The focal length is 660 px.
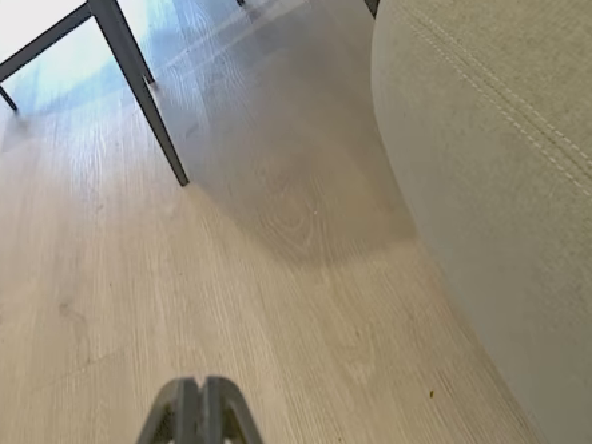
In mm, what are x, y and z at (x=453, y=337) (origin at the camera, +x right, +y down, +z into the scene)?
(151, 115, 670)

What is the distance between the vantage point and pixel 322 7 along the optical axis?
136.9 centimetres

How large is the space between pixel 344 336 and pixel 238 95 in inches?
26.32

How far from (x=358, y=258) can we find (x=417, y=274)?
82 millimetres

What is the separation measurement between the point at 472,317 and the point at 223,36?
114.4cm

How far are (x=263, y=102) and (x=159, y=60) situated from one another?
496 mm

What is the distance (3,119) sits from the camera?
1.852 m

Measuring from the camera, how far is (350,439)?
627 mm

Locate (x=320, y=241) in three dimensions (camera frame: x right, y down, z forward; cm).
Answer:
(2.9, 2.7, 86.2)

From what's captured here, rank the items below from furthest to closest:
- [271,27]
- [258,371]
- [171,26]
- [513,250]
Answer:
[171,26] → [271,27] → [258,371] → [513,250]

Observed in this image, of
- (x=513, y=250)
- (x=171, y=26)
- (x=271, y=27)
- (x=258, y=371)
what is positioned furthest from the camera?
(x=171, y=26)

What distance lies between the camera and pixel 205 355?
79.7 centimetres

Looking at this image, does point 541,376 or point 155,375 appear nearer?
point 541,376

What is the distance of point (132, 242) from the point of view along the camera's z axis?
41.60 inches

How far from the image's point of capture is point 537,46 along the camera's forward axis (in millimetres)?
342

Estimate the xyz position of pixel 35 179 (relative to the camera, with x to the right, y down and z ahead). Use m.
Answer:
(-0.584, -0.096, 1.443)

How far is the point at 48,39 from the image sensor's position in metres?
1.754

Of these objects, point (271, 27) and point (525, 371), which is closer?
point (525, 371)

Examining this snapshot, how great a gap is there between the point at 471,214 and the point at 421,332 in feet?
1.052

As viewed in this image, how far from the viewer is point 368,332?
2.356 feet

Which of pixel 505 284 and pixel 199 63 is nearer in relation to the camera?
pixel 505 284

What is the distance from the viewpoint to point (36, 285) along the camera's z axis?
1.097 meters

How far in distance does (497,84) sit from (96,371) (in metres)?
0.680
